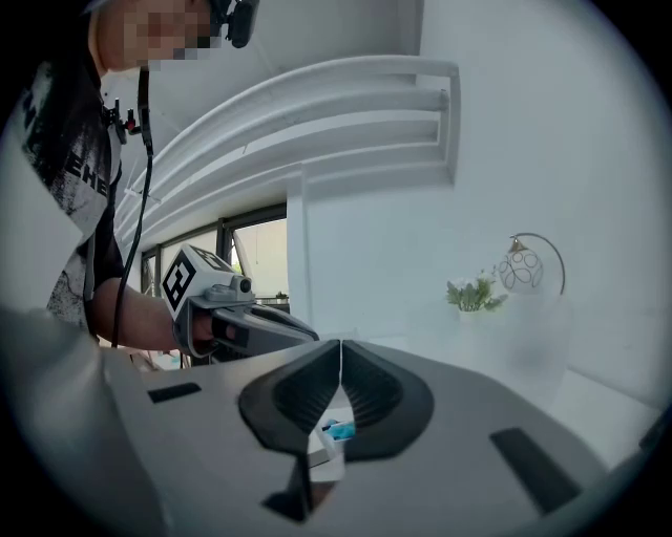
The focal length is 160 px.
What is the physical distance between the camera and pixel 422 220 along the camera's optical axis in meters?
0.81

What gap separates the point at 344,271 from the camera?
86.6cm

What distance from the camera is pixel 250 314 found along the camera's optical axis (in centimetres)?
15.5

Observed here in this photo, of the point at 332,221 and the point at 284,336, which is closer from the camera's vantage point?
the point at 284,336

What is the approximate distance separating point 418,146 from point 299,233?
964 mm

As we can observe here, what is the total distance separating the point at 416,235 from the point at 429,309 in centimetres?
41.0

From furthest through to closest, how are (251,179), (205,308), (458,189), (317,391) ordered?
1. (251,179)
2. (458,189)
3. (205,308)
4. (317,391)

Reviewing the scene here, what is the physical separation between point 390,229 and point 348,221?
9.43 inches

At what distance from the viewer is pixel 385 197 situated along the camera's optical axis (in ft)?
2.81

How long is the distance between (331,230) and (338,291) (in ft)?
1.15

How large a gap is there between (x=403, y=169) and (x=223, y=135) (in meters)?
1.17

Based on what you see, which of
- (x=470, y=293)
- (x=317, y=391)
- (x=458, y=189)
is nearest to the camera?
(x=317, y=391)

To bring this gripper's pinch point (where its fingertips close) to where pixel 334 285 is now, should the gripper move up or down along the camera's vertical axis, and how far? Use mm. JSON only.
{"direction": "down", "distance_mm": 60}

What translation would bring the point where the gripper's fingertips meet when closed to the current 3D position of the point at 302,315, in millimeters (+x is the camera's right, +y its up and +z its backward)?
(-198, -226, -748)

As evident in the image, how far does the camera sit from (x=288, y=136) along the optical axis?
2.717ft

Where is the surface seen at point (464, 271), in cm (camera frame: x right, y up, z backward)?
(68.6, -3.1, -73.6)

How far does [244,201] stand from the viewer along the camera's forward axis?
1139 millimetres

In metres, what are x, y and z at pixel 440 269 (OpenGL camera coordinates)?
(0.543, -0.019, -0.768)

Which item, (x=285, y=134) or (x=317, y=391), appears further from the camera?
(x=285, y=134)

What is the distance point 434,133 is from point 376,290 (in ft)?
3.63

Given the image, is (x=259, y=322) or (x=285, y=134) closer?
(x=259, y=322)

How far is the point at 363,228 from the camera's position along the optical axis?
866mm

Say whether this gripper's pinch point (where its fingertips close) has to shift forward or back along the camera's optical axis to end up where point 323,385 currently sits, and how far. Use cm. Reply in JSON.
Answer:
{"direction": "back", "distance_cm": 2.6}

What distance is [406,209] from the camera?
0.83 m

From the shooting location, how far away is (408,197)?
0.83 metres

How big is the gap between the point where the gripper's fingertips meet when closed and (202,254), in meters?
0.19

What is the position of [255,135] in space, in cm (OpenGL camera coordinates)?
(-51.6, 80.1, -74.5)
